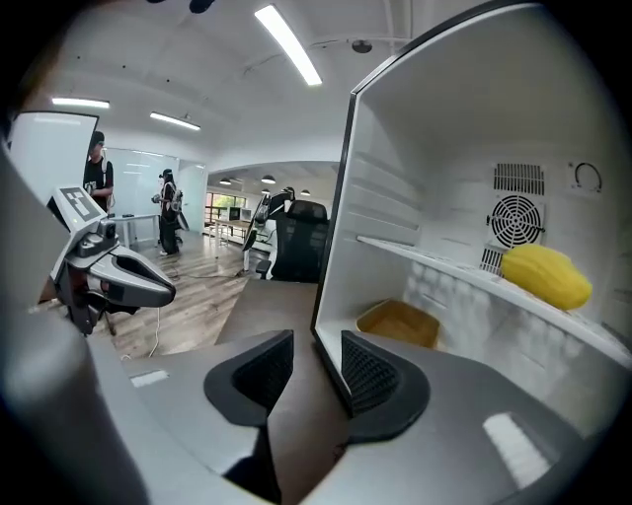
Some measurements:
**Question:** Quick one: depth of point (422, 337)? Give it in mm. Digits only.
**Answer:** 226

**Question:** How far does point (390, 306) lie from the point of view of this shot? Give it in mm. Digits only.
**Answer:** 285

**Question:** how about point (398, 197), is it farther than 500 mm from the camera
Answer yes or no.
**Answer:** No.

